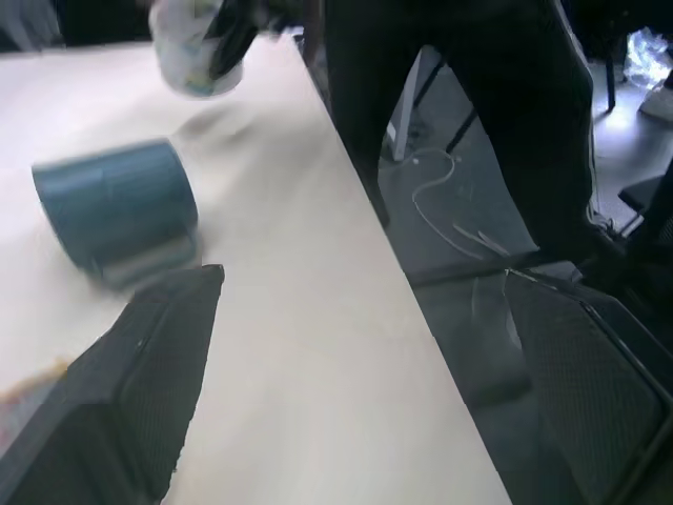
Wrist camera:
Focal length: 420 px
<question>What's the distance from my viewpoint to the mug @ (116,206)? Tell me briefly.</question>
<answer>25.3 centimetres, roughly.</answer>
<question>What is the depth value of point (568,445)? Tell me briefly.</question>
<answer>I'd say 7.4 centimetres.</answer>
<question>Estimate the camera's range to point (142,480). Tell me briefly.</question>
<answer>6.3 centimetres, roughly.</answer>
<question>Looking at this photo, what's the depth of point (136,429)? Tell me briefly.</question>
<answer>I'd say 6.1 centimetres.</answer>
